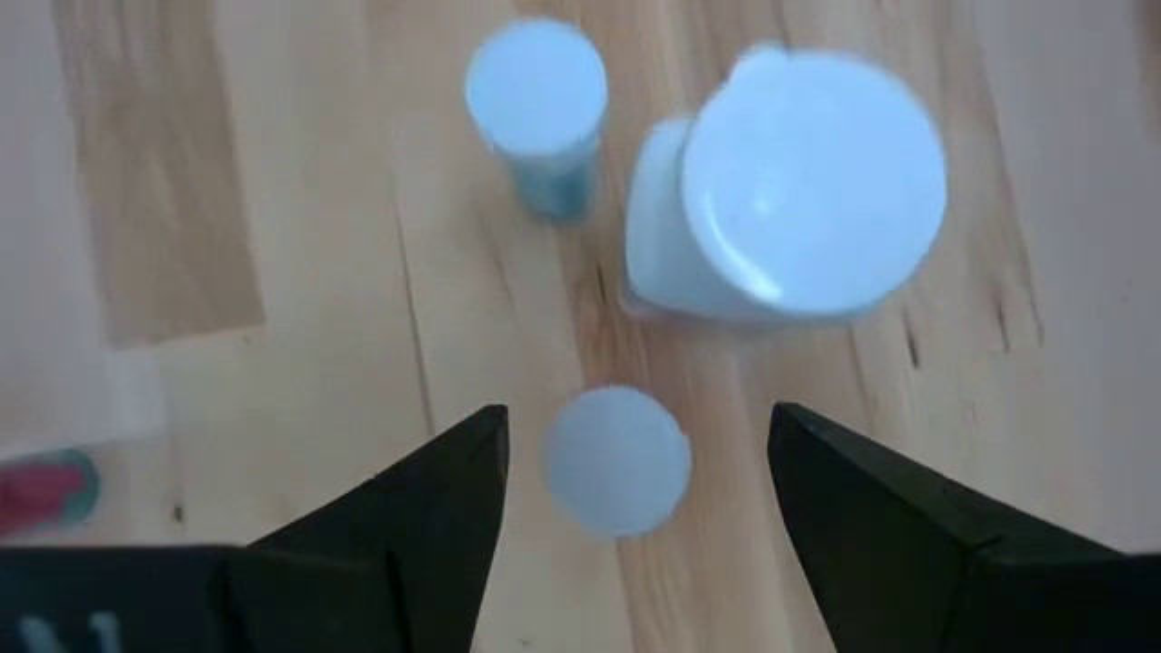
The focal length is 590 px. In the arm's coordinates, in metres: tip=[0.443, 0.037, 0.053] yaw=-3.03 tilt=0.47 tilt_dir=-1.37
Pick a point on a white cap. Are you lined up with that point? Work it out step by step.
White cap: pixel (619, 461)
Spot straight below the gripper: (648, 430)
Error right in the image ≈ -0.006 m
Error up in the image ≈ -0.005 m
Image right, in the arm's axes = (cos(yaw), sin(yaw)) = (cos(-3.03), sin(-3.03)) = (-0.994, -0.111)
Image up, in the arm's axes = (-sin(yaw), cos(yaw)) = (0.111, -0.994)
Move = error right × image right + error up × image up = -0.006 × (-0.994, -0.111) + (-0.005) × (0.111, -0.994) = (0.005, 0.006) m
Goal = tip + move = (0.443, 0.037) + (0.005, 0.006) = (0.448, 0.043) m
Distance to move = √(0.005² + 0.006²) = 0.008 m
Lined up (within 0.02 m)? 0.008 < 0.02, so yes
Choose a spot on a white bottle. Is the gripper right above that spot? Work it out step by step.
White bottle: pixel (788, 198)
Spot straight below the gripper: (648, 430)
Error right in the image ≈ 0.019 m
Error up in the image ≈ 0.035 m
Image right, in the arm's axes = (cos(yaw), sin(yaw)) = (cos(-3.03), sin(-3.03)) = (-0.994, -0.111)
Image up, in the arm's axes = (-sin(yaw), cos(yaw)) = (0.111, -0.994)
Move = error right × image right + error up × image up = 0.019 × (-0.994, -0.111) + 0.035 × (0.111, -0.994) = (-0.015, -0.037) m
Goal = tip + move = (0.443, 0.037) + (-0.015, -0.037) = (0.428, 0.000) m
Distance to move = √((-0.015)² + (-0.037)²) = 0.040 m
Lined up (within 0.02 m)? 0.040 ≥ 0.02, so no
